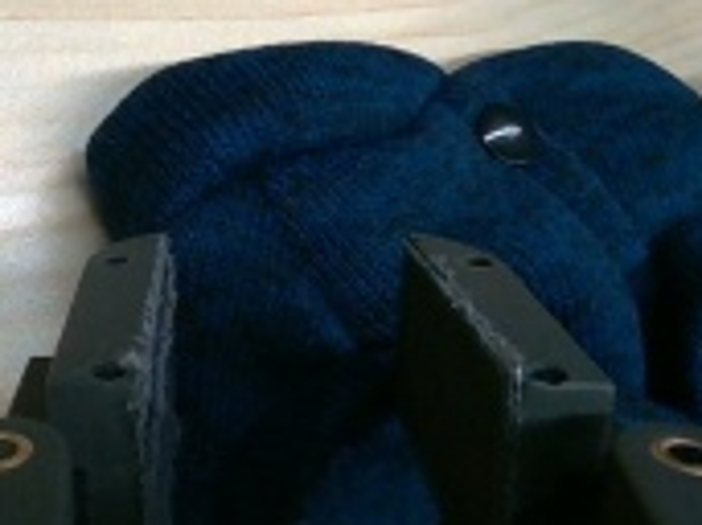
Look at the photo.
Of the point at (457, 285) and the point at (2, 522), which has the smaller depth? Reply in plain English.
That's the point at (2, 522).
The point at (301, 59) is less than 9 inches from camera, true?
yes
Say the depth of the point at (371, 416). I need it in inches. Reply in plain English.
The camera is 4.0 inches from the point at (371, 416).
